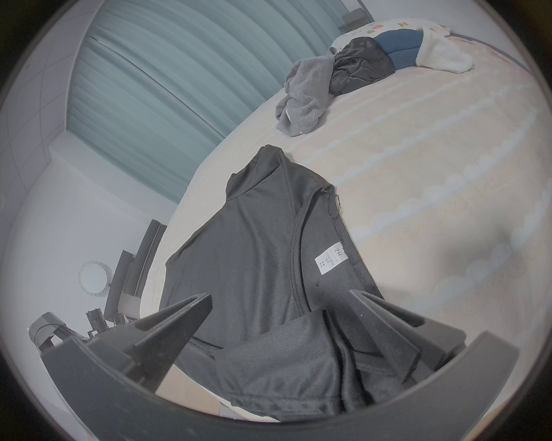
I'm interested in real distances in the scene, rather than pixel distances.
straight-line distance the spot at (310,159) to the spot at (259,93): 1413 mm
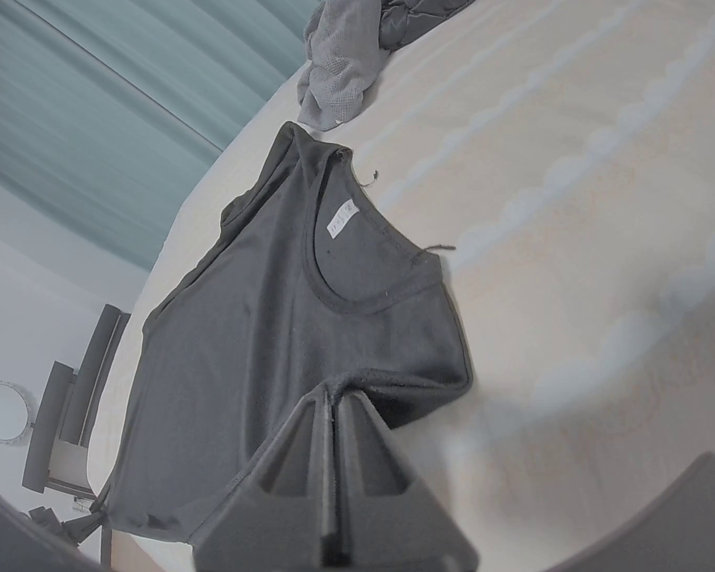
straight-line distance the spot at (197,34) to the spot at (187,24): 81 mm
